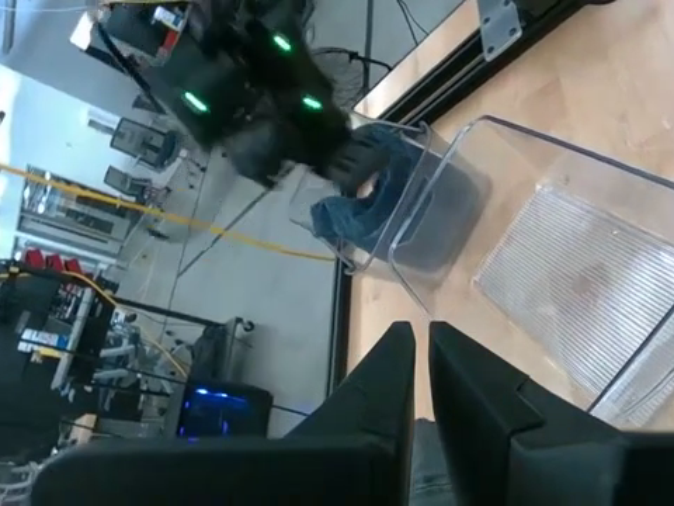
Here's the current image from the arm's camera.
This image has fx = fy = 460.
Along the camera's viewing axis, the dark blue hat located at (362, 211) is 0.47 meters out.
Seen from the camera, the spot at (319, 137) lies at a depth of 0.41 meters.
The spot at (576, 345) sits 0.34 meters from the camera.
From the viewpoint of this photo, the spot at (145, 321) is 3.44 meters away.
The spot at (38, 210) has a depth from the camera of 4.54 meters.
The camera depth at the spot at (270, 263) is 3.35 meters.
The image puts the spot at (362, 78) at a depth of 2.59 meters.
